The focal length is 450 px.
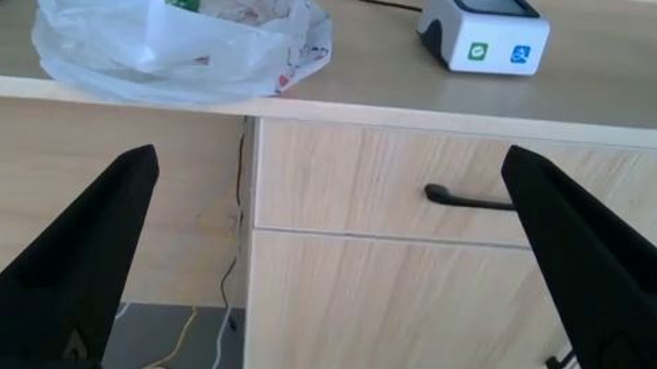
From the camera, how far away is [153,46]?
23.4 centimetres

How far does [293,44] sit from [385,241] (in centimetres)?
22.5

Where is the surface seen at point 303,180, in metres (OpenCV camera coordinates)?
(-0.023, -0.003, 0.392)

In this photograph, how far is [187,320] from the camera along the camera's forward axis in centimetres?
114.4

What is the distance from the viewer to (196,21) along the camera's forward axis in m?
0.225

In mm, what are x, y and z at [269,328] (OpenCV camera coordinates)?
(-70, 169, 519)

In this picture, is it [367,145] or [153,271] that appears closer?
[367,145]

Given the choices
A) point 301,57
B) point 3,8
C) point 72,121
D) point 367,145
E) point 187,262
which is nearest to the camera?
point 301,57

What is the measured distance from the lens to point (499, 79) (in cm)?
41.9

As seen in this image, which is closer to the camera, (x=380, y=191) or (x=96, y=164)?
(x=380, y=191)

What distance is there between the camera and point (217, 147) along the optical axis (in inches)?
34.53

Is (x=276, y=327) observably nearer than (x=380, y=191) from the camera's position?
No

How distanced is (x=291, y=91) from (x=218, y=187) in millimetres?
637

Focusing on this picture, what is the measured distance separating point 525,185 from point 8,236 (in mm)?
1249

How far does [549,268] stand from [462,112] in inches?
10.17

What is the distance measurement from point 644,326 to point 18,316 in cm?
10.5

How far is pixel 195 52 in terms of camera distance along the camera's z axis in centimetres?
23.8

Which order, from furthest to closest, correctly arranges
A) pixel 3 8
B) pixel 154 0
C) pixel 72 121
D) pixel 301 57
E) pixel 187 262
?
pixel 187 262, pixel 72 121, pixel 3 8, pixel 301 57, pixel 154 0

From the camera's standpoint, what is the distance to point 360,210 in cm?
41.6

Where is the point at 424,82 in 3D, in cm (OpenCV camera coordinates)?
(8.3, -8.9, 39.2)

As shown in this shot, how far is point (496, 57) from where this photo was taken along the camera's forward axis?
1.359ft

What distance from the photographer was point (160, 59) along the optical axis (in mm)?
240

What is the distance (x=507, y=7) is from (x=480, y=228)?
214mm
